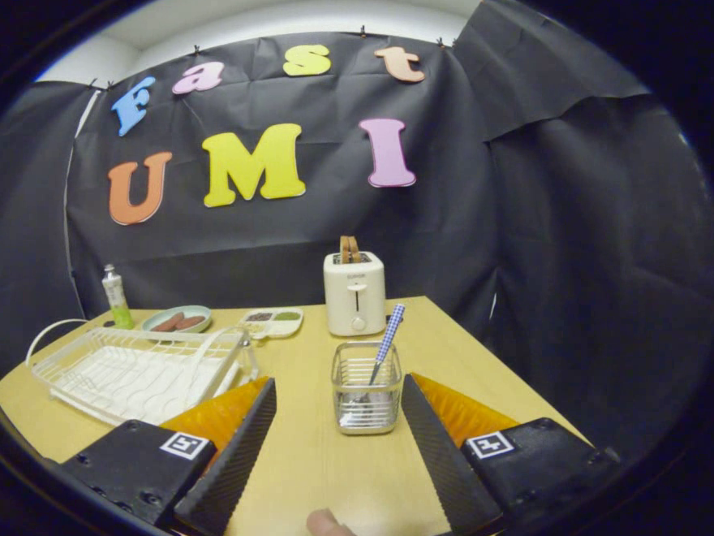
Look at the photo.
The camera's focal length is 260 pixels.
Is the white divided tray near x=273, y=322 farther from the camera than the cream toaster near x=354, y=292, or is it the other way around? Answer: white divided tray
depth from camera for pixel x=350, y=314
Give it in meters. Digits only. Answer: 0.504
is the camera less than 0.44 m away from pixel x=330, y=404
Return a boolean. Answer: true
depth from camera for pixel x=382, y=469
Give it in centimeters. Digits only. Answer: 18.7
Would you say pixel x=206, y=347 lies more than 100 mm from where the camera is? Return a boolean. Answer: true
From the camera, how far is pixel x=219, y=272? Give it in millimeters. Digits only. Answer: 761
